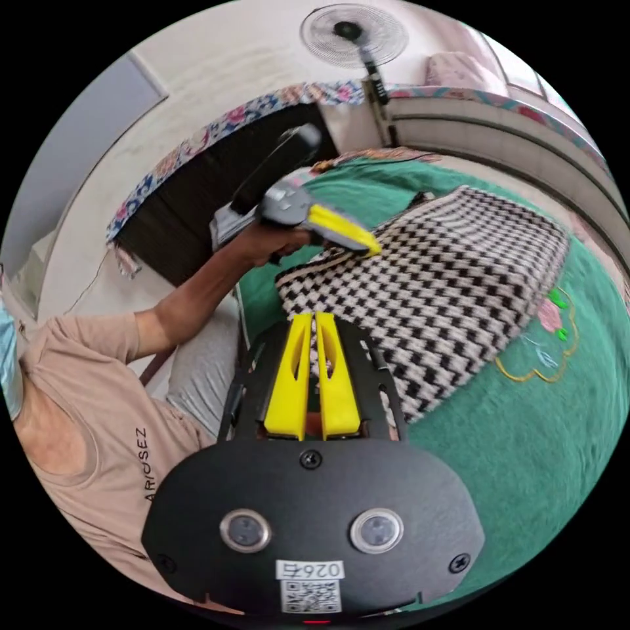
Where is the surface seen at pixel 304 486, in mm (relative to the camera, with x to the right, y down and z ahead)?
(-4, 46, 38)

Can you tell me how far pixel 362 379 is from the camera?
0.08 meters

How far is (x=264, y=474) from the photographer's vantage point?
0.134 ft

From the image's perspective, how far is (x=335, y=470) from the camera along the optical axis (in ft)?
0.14

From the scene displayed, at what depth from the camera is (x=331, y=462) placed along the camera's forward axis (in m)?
0.04

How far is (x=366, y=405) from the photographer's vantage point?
0.07 meters

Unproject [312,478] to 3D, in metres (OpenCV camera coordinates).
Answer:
(-0.001, 0.044, 0.040)

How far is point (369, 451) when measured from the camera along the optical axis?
0.152 feet

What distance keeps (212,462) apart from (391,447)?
0.06 metres

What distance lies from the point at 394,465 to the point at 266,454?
0.04 meters

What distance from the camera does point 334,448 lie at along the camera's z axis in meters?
0.05

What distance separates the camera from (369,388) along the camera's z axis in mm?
74

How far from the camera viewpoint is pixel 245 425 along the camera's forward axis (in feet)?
0.20

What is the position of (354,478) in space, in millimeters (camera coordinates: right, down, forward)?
(10, 44, 40)
